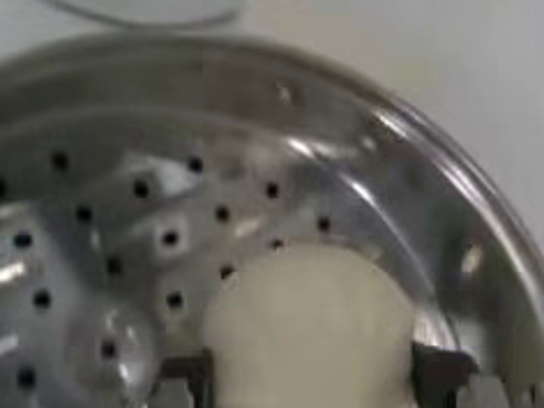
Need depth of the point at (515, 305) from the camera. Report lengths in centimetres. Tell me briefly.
Estimated at 29.6 centimetres.
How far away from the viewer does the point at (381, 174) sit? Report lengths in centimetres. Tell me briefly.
About 29.9 centimetres from the camera.
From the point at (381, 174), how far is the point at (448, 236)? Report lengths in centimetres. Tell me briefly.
3.7 centimetres
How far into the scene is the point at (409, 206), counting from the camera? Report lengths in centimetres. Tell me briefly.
It's 30.4 centimetres away.
